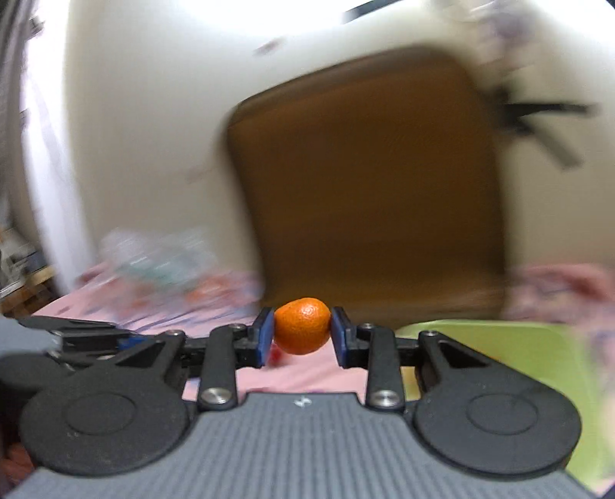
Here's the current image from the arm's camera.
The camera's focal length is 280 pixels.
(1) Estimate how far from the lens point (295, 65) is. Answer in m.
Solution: 0.349 m
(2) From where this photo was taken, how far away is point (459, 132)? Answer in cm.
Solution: 28.2 cm
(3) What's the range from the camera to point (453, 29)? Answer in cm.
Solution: 24.6 cm
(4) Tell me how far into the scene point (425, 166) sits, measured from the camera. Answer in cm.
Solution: 31.5 cm
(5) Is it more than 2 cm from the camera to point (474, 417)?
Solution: yes
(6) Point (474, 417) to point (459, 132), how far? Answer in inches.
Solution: 13.0 in
